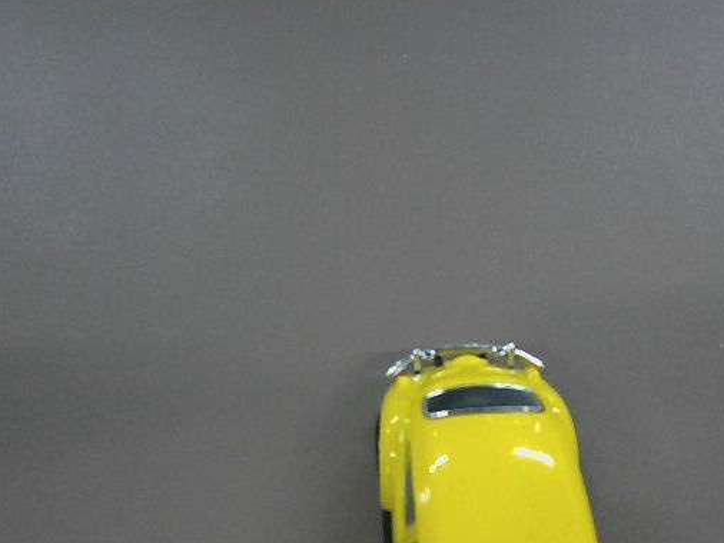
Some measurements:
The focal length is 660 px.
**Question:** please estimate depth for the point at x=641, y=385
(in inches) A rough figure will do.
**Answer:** 7

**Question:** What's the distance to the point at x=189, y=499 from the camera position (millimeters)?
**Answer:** 169

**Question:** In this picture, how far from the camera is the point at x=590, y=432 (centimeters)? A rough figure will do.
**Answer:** 17

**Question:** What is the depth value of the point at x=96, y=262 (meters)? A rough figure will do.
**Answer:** 0.21

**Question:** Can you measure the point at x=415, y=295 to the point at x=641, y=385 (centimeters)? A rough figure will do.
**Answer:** 7

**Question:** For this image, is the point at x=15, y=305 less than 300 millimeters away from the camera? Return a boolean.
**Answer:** true

